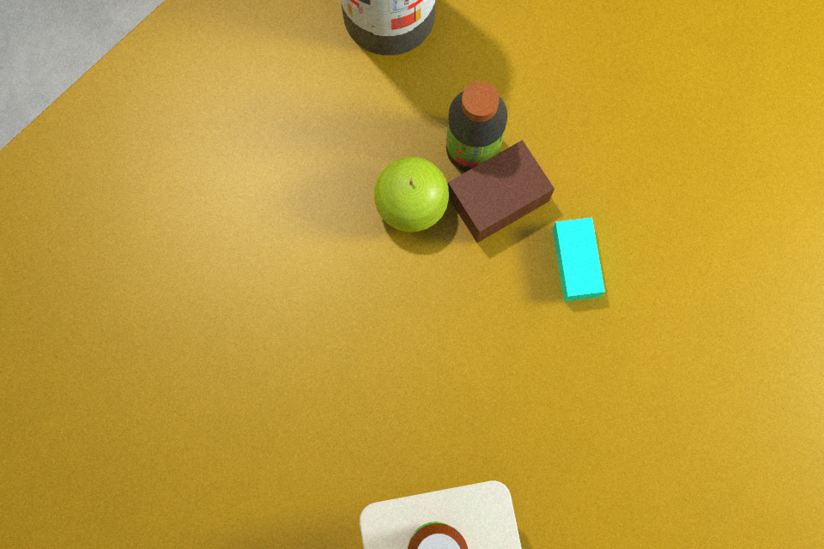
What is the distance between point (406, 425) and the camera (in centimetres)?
86.7

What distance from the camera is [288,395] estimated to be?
87.4 centimetres

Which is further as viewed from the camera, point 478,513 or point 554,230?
point 554,230

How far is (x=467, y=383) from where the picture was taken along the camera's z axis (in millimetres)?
875

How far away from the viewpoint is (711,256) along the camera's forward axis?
0.900 m

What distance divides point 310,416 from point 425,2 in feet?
1.230

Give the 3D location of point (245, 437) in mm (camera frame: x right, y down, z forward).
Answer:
(-143, 141, 866)

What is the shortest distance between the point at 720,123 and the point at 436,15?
284 millimetres

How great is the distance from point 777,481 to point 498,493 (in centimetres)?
25.5

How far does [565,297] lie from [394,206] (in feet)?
0.561

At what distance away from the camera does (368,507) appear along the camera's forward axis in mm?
779

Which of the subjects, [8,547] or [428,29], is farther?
[428,29]

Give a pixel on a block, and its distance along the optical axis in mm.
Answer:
[499,191], 876 mm

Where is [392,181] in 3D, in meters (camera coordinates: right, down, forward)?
(-0.016, -0.079, 0.857)

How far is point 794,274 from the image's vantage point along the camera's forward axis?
89.6 cm

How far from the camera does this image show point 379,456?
2.826 ft

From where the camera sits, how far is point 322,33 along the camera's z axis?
951 mm

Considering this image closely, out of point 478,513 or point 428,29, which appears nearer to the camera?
point 478,513
